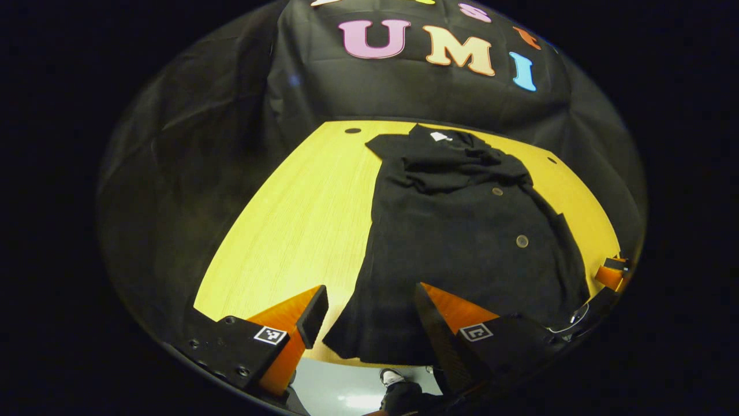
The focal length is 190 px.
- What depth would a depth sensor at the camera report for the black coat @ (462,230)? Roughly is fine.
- About 22 centimeters
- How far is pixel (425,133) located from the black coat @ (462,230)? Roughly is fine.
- About 39 centimeters
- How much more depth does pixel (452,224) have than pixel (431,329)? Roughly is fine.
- About 14 centimeters
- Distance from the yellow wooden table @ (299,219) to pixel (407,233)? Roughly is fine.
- About 15 centimeters
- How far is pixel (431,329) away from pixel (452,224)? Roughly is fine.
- About 17 centimeters
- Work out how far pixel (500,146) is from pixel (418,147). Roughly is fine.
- About 36 centimeters
